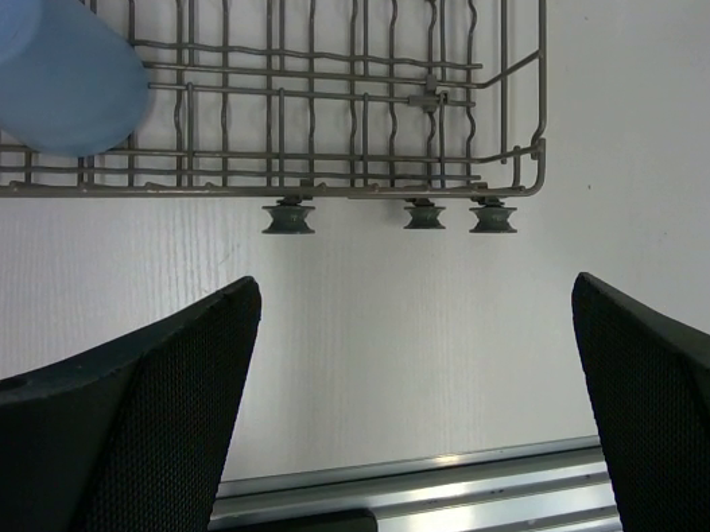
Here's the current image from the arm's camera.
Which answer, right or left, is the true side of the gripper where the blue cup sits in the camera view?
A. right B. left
B.

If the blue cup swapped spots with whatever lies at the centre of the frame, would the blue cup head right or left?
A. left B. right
B.

